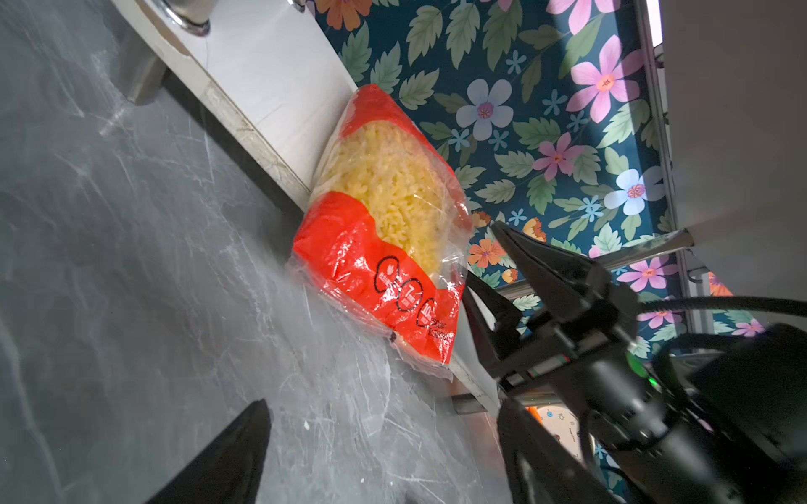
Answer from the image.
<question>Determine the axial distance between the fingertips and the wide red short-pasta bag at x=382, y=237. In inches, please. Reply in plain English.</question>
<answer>Around 3.9 inches forward.</answer>
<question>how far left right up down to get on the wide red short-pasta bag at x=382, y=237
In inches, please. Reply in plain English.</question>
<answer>Roughly 0.0 inches left and 0.8 inches up.</answer>
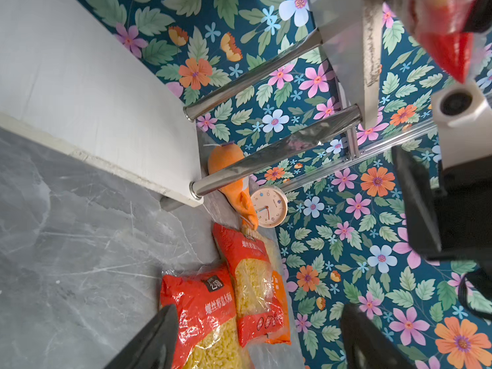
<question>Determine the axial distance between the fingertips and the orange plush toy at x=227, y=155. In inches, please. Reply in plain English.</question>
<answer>Around 16.8 inches forward.</answer>
